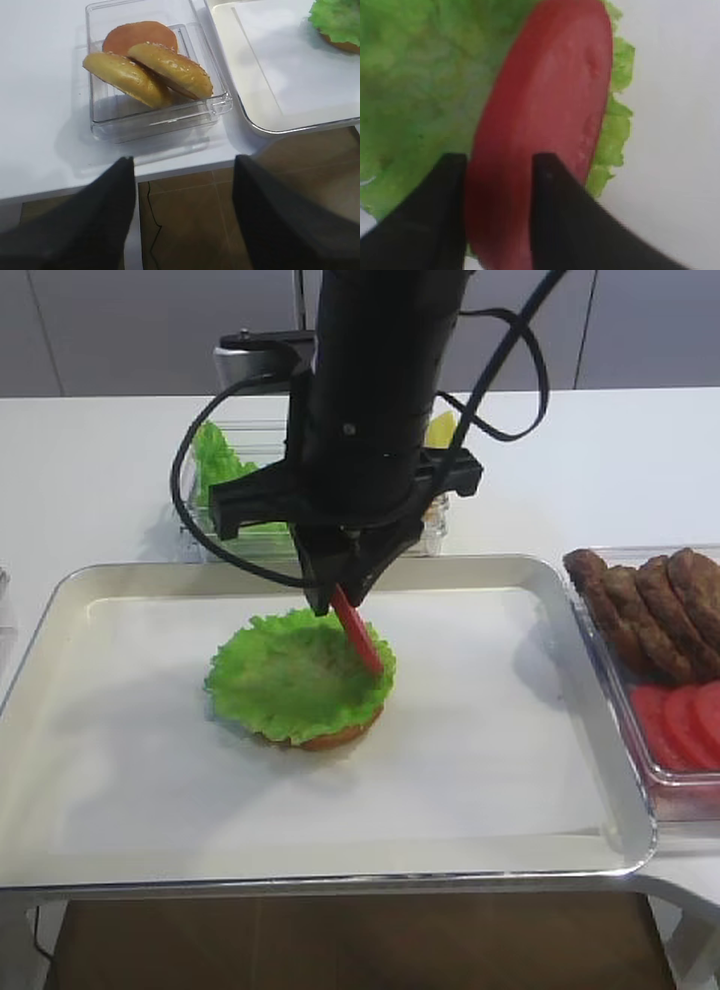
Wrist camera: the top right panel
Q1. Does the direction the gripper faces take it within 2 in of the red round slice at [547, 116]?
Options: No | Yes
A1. Yes

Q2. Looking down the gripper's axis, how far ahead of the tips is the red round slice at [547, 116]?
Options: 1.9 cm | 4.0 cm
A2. 1.9 cm

